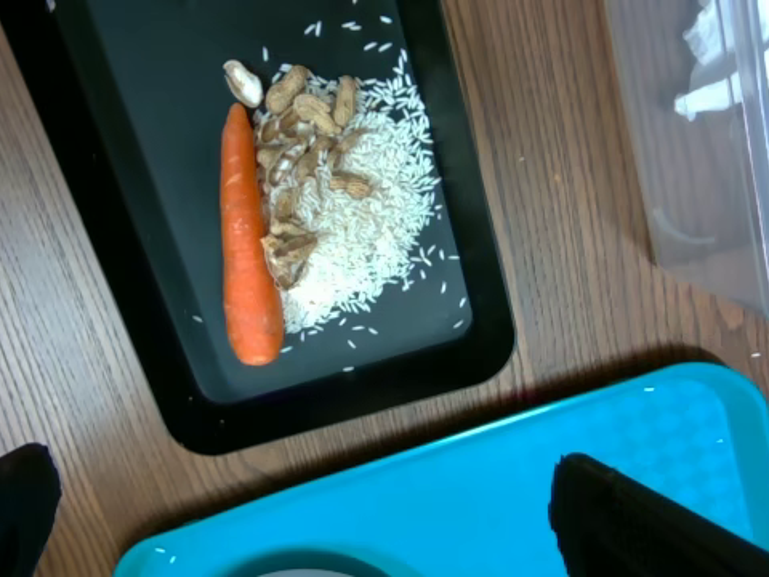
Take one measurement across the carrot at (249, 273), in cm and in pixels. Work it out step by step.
Real size ~ 13.2 cm
Edges: (231, 108), (259, 363)
Apparent size = sqrt((259 - 231)**2 + (363 - 108)**2) = 257 px
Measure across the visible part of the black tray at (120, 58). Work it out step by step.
Real size ~ 19.2 cm
Edges: (89, 232), (466, 130)
Apparent size = sqrt((466 - 89)**2 + (232 - 130)**2) = 391 px
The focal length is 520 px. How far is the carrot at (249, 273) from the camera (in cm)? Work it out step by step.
Depth = focal length * real size / apparent size = 520 * 13.2 / 257 = 26.7 cm
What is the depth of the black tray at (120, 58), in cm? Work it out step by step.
Depth = focal length * real size / apparent size = 520 * 19.2 / 391 = 25.5 cm
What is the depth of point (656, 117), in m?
0.244
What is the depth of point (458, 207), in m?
0.275
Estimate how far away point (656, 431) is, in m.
0.316
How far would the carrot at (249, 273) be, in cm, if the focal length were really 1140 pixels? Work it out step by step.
Depth = focal length * real size / apparent size = 1140 * 13.2 / 257 = 58.6 cm
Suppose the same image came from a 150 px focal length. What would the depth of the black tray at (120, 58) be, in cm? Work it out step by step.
Depth = focal length * real size / apparent size = 150 * 19.2 / 391 = 7.4 cm
